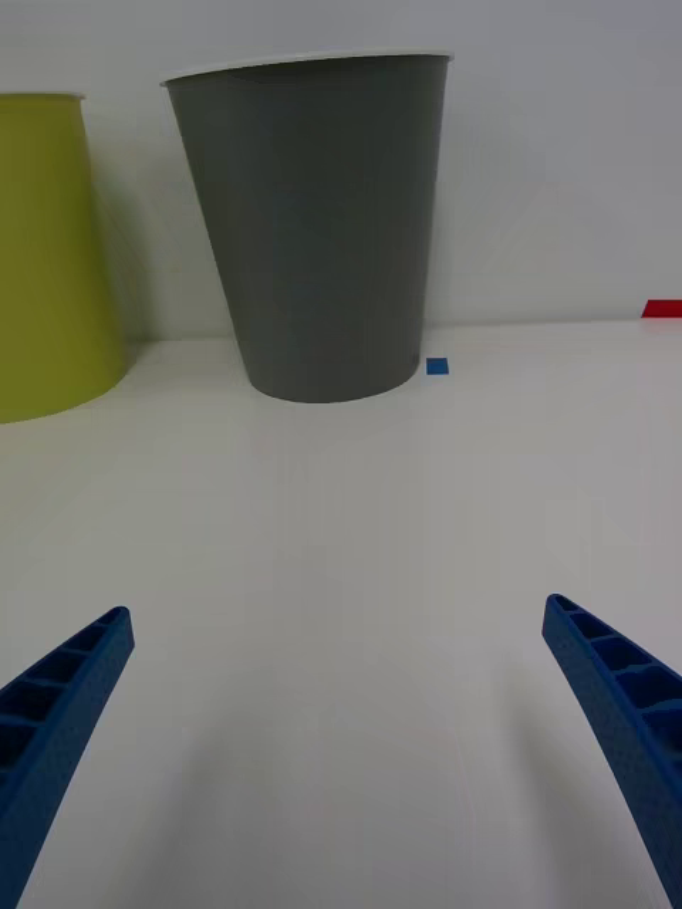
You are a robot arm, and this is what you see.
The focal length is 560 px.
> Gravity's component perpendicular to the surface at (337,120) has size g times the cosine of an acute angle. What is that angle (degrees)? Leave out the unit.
77
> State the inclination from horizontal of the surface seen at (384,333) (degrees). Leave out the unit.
83
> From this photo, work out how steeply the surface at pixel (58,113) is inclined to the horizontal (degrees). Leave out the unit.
86
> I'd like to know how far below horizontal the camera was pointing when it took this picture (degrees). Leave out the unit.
31
